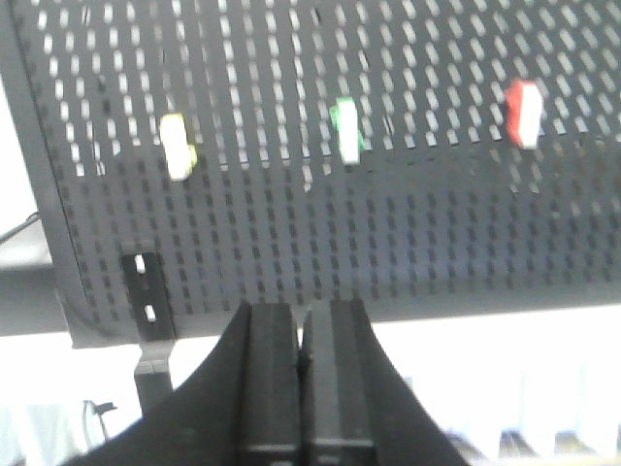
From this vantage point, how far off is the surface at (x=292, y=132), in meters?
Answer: 0.359m
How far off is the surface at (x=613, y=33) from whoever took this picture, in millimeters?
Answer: 337mm
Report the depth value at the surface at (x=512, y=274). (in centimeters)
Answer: 39.5cm
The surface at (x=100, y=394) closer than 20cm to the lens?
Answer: No
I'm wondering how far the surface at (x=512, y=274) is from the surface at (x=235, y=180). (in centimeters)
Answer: 23.9cm
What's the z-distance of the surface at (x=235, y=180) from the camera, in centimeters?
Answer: 37.1cm
